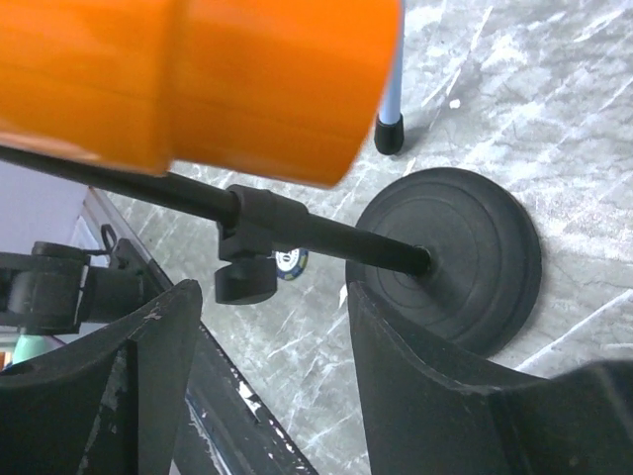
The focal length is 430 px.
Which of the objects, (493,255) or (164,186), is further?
(493,255)

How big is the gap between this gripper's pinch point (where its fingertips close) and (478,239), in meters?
0.137

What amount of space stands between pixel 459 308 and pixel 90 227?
60.8 centimetres

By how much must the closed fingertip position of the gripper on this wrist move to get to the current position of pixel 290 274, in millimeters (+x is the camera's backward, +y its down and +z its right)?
(-188, 11, -6)

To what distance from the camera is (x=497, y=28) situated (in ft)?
0.854

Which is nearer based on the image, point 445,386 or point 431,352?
point 445,386

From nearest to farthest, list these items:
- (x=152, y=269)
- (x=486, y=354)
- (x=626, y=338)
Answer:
(x=626, y=338) < (x=486, y=354) < (x=152, y=269)

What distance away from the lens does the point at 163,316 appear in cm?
10.4

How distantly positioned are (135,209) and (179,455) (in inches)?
12.47

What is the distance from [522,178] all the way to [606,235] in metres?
0.049

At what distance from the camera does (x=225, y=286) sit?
155mm

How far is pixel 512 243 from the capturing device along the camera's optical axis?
223 mm

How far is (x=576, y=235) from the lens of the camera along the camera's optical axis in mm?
214

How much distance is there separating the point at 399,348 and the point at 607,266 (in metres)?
0.165

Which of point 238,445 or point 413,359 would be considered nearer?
point 413,359

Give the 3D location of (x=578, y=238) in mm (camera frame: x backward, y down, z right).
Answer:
(-213, 1, 125)

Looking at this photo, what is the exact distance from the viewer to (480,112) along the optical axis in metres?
0.258

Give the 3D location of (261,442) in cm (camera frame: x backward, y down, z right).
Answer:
(-32.6, 15.7, -4.3)

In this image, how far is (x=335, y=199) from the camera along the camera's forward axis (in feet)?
1.056

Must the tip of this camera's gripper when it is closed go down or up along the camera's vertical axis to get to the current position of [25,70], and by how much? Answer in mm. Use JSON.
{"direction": "up", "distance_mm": 40}

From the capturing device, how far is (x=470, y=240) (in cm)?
24.0

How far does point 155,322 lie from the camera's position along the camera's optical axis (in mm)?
99

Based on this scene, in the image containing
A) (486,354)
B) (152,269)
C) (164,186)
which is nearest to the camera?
(164,186)

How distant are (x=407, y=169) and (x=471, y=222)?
61mm

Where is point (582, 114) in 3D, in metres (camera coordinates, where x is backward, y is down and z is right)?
(-0.222, -0.062, 0.132)

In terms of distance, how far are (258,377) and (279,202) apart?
217 mm

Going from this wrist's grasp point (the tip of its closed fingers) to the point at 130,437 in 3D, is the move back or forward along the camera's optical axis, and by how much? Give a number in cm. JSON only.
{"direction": "back", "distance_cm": 6.5}
